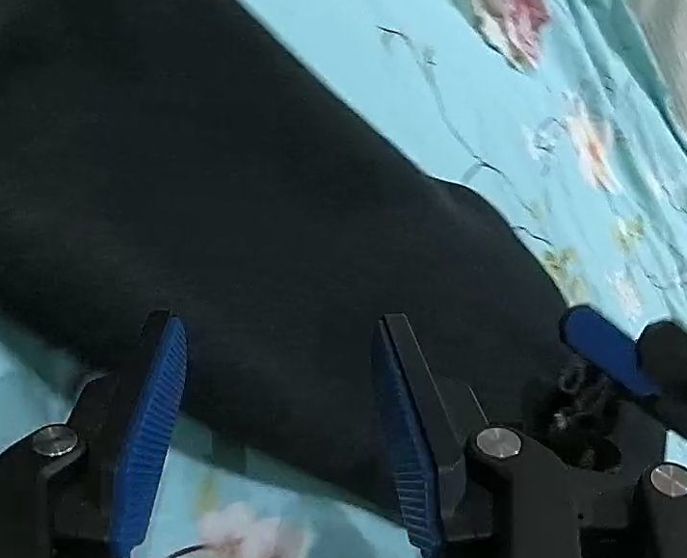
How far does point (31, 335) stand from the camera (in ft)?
0.45

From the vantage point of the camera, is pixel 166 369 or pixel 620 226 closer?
pixel 166 369

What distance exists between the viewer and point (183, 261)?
16.8 cm

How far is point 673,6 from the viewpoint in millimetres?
629

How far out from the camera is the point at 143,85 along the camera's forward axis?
16.4 cm

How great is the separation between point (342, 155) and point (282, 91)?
3.7 cm

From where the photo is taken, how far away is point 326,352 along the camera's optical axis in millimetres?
200

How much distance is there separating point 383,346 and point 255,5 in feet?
0.65

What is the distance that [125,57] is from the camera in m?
0.16

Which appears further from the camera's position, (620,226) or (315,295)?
(620,226)

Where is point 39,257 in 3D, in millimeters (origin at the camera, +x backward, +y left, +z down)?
(-131, 73, -3)

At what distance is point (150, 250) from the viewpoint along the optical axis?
0.16 meters

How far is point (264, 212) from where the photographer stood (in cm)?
19.7

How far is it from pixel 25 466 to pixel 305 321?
133mm

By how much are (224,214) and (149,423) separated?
105mm

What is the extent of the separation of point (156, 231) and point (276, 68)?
0.253 ft

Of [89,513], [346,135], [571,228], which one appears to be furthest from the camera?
[571,228]

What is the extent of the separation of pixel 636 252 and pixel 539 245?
24.3 centimetres

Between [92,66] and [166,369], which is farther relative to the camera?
[92,66]

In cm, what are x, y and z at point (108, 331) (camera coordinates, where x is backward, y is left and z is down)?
(-14.4, 5.9, 1.5)

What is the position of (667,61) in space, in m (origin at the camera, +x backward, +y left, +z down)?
(-0.707, -0.465, -0.281)

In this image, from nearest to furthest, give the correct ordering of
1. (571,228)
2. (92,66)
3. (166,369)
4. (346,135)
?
(166,369) < (92,66) < (346,135) < (571,228)

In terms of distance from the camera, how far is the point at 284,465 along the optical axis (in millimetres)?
189
